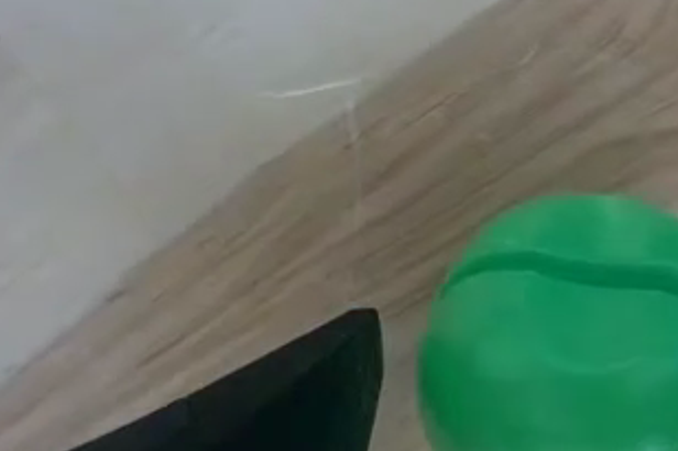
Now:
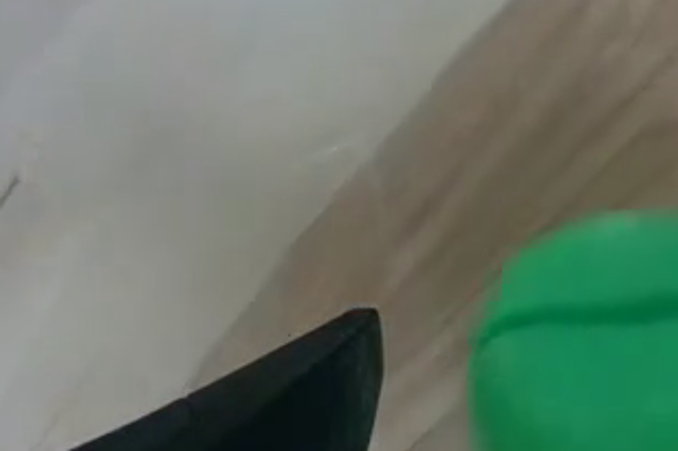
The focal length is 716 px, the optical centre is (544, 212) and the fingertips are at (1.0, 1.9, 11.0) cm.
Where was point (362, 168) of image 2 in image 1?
[342, 112]
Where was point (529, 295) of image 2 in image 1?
[510, 242]
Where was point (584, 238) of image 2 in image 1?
[567, 205]
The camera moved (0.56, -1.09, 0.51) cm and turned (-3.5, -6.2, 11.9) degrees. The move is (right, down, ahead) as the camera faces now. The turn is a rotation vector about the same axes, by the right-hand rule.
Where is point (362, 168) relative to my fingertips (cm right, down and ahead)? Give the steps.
Match in image 1: (342, 112)
Lens distortion: small
Without the rotation = (342, 112) rotated by (3.5, 6.2, -11.9) degrees = (401, 106)
Disparity in y = 106 − 168 = -62 px
Pixels from centre = 106 − 212 = -106 px
Depth = (focal length × move down − pixels from centre × move ahead) / disparity = (716 × (-1.09) − (-106) × 0.51) / (-62) = (-780.44 − (-54.06)) / (-62) = -726.38 / (-62) = 11.7 cm
Right of the camera = (x − centre x) × depth / focal length = (362 − 544) × 11.7 / 716 = -3.0 cm
Down from the camera = (y − centre y) × depth / focal length = (168 − 212) × 11.7 / 716 = -0.7 cm
From the fingertips = (right, down, depth) − fingertips = (-3.0, -0.7, 11.7) − (1.0, 1.9, 11.0) = (-4.0, -2.6, 0.7) cm
Between the fingers? no
